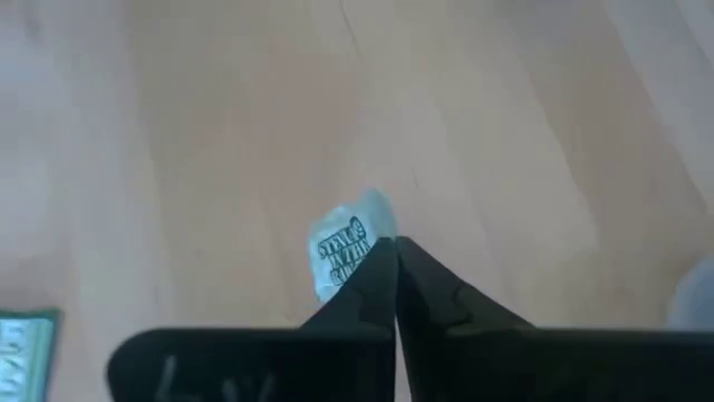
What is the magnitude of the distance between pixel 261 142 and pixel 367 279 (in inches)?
4.74

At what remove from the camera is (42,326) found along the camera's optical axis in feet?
0.536

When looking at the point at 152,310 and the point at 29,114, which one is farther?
the point at 29,114

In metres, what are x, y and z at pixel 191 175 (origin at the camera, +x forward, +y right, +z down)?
(0.175, -0.079, -0.012)

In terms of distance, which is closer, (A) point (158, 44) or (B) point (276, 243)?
(B) point (276, 243)

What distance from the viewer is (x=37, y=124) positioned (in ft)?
0.610

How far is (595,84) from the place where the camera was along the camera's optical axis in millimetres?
170

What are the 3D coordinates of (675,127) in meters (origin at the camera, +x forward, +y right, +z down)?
(0.163, 0.147, -0.033)

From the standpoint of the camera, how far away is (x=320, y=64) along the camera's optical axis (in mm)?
181

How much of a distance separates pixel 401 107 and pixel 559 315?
11.6 centimetres

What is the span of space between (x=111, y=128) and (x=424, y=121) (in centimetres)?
15.8

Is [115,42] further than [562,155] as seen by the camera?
Yes

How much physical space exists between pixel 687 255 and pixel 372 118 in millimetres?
149

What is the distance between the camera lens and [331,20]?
18.5cm

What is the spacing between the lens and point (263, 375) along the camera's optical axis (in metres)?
0.035

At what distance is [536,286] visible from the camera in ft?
0.507

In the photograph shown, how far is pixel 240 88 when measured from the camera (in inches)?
7.15

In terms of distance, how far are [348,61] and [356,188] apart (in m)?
0.065

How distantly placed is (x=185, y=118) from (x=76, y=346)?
0.383 ft

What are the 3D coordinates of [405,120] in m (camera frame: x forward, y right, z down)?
(0.173, 0.025, -0.039)

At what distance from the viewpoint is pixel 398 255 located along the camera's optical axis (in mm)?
89
